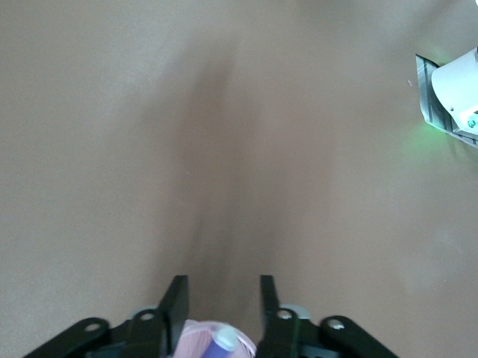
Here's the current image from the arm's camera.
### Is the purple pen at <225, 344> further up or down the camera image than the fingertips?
In the camera image, the purple pen at <225, 344> appears further down.

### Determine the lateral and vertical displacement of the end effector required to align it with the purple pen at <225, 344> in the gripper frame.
You'd move 1 mm to the left and 55 mm down.

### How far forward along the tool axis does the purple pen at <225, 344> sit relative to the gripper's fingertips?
The purple pen at <225, 344> is 33 mm ahead.

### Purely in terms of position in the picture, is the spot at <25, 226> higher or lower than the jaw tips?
The spot at <25, 226> is higher in the picture.

